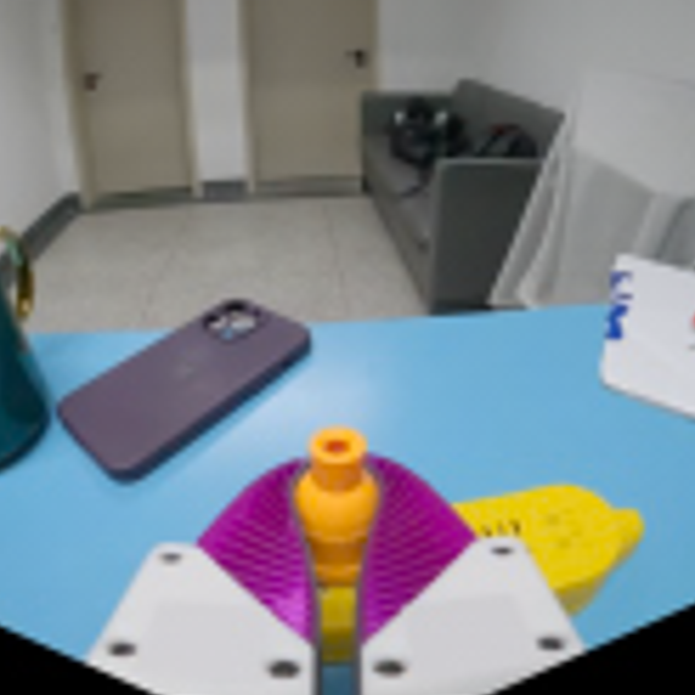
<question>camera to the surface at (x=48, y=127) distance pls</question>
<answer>roughly 2.76 m</answer>
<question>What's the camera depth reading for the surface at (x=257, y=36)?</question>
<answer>roughly 2.83 m</answer>
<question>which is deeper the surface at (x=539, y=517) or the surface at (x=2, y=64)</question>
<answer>the surface at (x=2, y=64)</answer>
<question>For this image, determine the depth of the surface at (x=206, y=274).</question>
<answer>roughly 2.33 m</answer>
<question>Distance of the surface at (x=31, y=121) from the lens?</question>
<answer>roughly 2.50 m</answer>
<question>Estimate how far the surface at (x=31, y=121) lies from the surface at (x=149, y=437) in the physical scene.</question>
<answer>roughly 3.33 m</answer>
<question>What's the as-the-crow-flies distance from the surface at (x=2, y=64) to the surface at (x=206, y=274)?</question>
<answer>roughly 1.86 m</answer>
